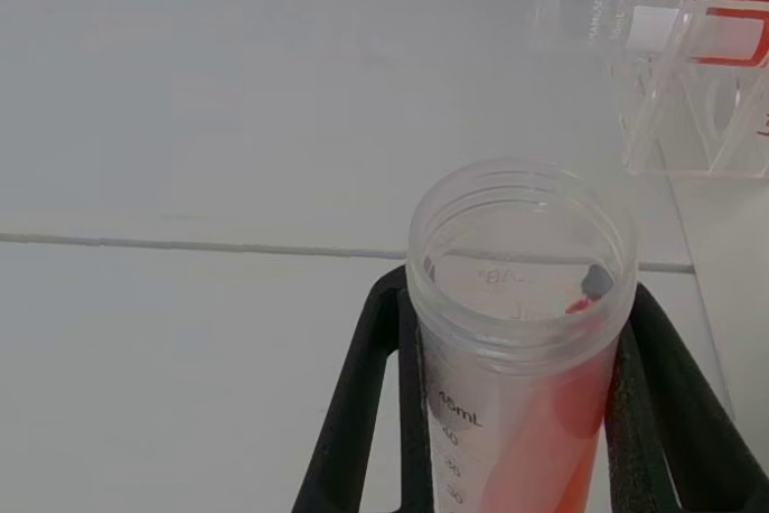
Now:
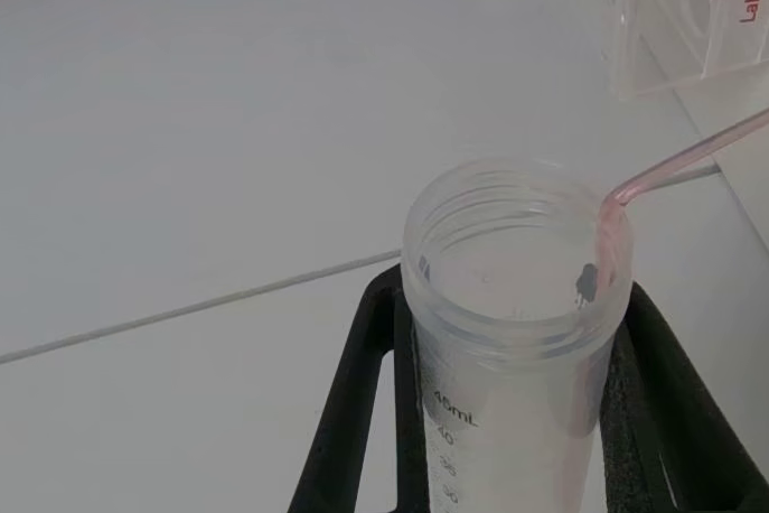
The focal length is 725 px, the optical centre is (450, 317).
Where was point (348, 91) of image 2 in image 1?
[367, 90]
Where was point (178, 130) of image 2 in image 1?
[190, 73]
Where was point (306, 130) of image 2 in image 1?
[315, 113]
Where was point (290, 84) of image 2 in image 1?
[313, 66]
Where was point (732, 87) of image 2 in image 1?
[727, 197]
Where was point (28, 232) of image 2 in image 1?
[4, 121]
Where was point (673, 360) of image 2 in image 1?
on the gripper
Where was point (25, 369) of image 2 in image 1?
out of view
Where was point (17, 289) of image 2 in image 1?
out of view
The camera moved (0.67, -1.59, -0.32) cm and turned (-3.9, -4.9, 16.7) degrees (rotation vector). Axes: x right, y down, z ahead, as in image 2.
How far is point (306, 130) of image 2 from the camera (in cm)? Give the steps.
Same point in image 1: (315, 113)
Lens distortion: small
Without the rotation = (315, 113) rotated by (3.9, 4.9, -16.7) degrees = (315, 102)
Disparity in y = 102 - 130 = -28 px
Pixels from centre = 102 - 317 = -215 px
Depth = (focal length * move down - pixels from centre * move ahead) / disparity = (725 * (-1.59) - (-215) * (-0.32)) / (-28) = (-1152.75 - 68.8) / (-28) = -1221.55 / (-28) = 43.6 cm
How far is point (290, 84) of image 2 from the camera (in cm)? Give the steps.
Same point in image 1: (313, 66)
Lens distortion: small
Without the rotation = (313, 66) rotated by (3.9, 4.9, -16.7) degrees = (299, 57)
Disparity in y = 57 - 84 = -27 px
Pixels from centre = 57 - 317 = -260 px
Depth = (focal length * move down - pixels from centre * move ahead) / disparity = (725 * (-1.59) - (-260) * (-0.32)) / (-27) = (-1152.75 - 83.2) / (-27) = -1235.95 / (-27) = 45.8 cm
